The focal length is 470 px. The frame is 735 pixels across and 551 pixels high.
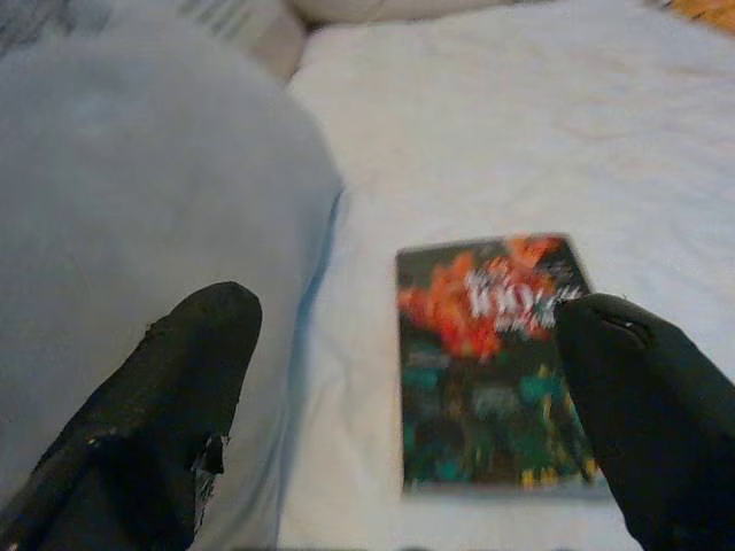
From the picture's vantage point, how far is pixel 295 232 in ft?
1.029

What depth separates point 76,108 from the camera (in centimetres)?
21.5

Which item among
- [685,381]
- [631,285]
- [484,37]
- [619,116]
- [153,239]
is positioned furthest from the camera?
[484,37]

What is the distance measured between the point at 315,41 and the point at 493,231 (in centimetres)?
72.0

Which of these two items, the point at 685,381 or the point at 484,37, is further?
the point at 484,37

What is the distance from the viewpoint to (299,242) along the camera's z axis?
1.035ft

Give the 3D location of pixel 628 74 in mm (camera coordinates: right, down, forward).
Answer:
(371, -293, 671)

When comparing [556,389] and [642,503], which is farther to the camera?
[556,389]

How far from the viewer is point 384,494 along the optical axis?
0.266 meters

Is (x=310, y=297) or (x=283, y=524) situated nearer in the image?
(x=283, y=524)

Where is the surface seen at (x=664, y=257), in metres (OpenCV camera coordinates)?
(0.241, -0.016, 0.383)

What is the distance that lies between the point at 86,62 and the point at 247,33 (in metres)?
0.559

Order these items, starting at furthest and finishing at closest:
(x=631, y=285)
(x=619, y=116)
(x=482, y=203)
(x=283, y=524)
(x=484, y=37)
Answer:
(x=484, y=37) → (x=619, y=116) → (x=482, y=203) → (x=631, y=285) → (x=283, y=524)

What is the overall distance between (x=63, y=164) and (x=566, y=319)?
0.671 feet

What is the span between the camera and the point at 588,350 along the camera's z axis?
87 millimetres

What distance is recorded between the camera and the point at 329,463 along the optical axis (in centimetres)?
28.1

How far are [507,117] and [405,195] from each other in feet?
0.723

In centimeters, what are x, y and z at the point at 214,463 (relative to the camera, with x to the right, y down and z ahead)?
(-2.6, 3.1, 7.8)

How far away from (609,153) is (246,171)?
41.7 cm

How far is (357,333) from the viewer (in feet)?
1.161

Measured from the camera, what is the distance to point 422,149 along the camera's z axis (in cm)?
56.4

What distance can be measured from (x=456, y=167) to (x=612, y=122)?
8.47 inches

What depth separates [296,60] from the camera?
87.0 cm
